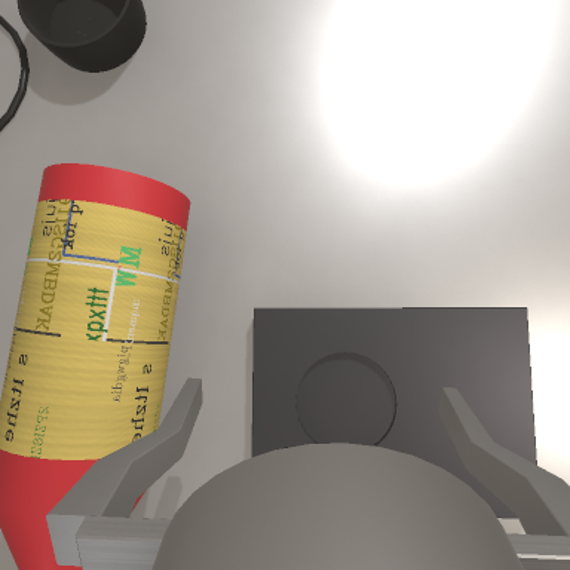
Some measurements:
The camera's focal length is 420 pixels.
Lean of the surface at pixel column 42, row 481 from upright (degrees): 81
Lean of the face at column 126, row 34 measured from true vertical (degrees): 4
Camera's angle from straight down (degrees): 8
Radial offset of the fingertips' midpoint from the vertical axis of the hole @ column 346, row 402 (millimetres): 14
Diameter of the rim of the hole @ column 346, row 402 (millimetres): 47
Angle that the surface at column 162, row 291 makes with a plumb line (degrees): 16
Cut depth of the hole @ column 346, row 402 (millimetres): 4
